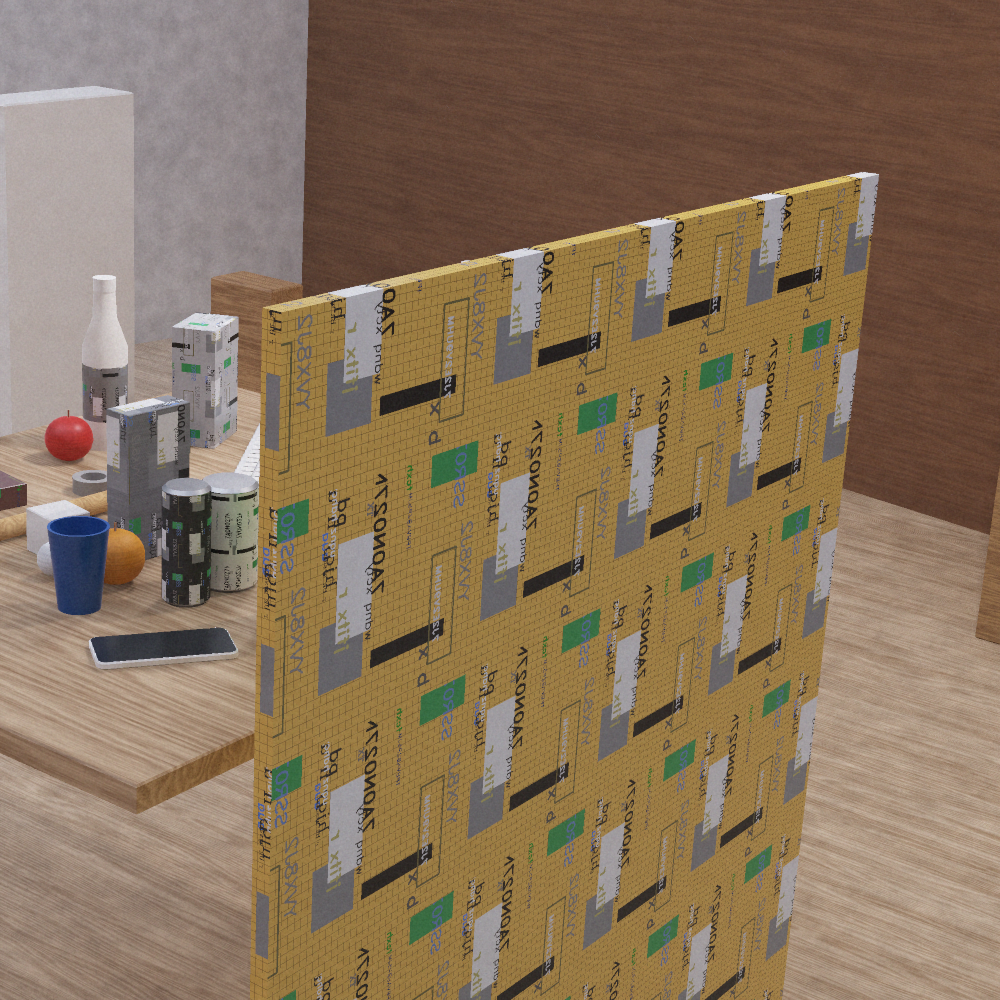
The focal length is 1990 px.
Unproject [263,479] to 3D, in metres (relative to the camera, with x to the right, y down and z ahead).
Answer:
(-0.187, -0.016, 1.573)

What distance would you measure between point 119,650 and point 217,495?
230 mm

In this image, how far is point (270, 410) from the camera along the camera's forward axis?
5.089 ft

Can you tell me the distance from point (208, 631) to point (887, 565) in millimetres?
2770

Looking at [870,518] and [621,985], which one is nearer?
[621,985]

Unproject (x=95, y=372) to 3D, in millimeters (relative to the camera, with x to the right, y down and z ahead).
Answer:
(-536, -169, 2637)

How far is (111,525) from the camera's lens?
7.492ft

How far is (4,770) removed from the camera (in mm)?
3379

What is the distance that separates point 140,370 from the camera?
579.8 centimetres

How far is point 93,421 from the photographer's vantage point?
2660 millimetres

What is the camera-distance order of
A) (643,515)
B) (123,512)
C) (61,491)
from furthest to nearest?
(61,491) > (123,512) > (643,515)

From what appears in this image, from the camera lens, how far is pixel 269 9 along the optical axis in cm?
610.2

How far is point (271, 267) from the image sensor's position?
20.935 feet

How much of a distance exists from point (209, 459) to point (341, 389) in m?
1.094

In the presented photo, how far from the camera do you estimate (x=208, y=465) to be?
2.639 meters

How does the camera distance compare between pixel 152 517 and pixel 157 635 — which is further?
pixel 152 517

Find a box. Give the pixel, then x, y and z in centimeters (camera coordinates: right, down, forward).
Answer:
(145, 464), at (-40.2, -4.0, 225.8)

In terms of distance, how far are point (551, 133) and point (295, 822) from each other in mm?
4125
